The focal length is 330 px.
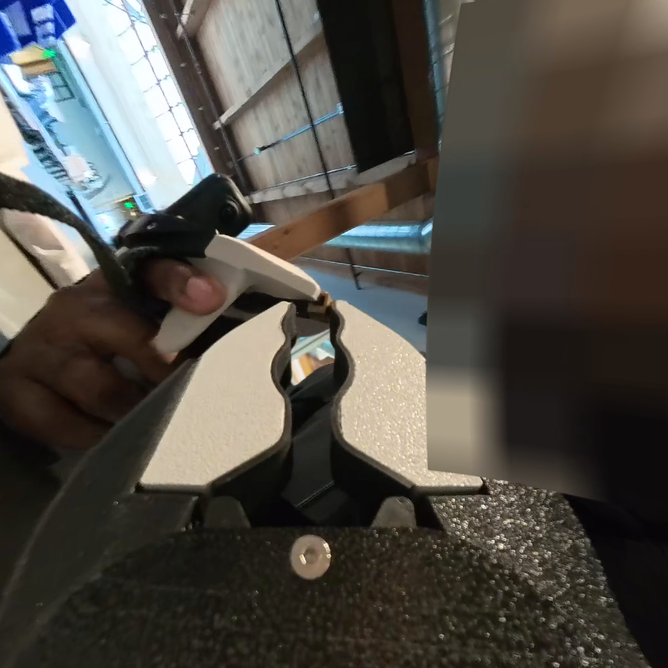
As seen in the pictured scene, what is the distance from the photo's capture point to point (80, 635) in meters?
0.040

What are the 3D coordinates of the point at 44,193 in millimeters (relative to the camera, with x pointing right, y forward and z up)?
(-91, 97, 44)

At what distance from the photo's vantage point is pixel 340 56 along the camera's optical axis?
1.880m

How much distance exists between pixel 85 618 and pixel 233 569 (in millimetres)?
19

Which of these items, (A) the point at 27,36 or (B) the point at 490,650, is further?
(A) the point at 27,36

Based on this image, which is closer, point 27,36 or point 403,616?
point 403,616

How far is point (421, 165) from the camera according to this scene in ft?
7.138

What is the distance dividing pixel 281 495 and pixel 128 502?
20.9 centimetres

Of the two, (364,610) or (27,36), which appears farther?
(27,36)

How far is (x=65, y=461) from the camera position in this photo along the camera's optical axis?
18.6 centimetres

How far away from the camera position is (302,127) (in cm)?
401.5

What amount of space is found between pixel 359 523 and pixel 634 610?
0.143m

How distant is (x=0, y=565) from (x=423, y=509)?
15.3 centimetres

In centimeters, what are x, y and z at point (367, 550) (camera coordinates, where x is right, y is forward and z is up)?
(0.5, 5.0, -3.3)

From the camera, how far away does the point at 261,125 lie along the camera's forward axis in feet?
15.382

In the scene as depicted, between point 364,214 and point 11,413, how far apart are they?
207.4 cm

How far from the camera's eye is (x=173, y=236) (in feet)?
0.500

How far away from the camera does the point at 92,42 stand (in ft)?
14.617

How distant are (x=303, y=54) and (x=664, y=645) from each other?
4.324 meters

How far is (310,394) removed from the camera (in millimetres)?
336

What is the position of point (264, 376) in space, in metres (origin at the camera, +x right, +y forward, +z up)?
(-0.019, 0.087, -0.011)
